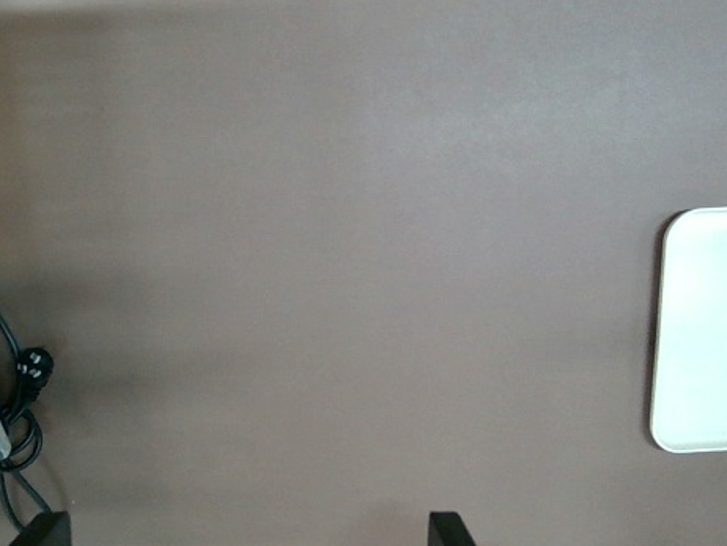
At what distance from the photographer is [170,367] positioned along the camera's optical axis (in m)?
0.61

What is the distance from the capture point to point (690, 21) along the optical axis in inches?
23.89

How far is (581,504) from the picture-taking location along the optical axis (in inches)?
26.77

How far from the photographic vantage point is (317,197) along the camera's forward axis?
59.7 cm

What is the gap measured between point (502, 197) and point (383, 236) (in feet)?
0.40

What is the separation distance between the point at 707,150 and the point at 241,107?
45.3 cm

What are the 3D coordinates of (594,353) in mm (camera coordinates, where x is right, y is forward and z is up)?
(239, 652, -84)

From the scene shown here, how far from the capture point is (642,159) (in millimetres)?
621

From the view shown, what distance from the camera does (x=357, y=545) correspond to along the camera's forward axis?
661 mm

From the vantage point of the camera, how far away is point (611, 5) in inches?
23.50

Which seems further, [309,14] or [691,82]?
[691,82]

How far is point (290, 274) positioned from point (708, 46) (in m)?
0.45

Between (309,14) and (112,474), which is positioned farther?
(112,474)

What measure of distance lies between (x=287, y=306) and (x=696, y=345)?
1.396 feet

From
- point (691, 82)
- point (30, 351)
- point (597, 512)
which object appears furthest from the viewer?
point (597, 512)

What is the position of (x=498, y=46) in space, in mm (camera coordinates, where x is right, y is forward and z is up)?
(124, 593, 211)

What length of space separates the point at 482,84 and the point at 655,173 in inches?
7.62

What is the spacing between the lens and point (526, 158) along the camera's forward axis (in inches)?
24.00

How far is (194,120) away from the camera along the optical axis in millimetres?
574

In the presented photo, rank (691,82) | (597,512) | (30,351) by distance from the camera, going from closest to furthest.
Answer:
(30,351) < (691,82) < (597,512)

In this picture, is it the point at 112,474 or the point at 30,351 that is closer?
the point at 30,351

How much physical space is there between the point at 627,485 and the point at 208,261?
0.51 metres

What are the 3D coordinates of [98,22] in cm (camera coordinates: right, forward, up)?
(-24.5, 55.4, 23.1)
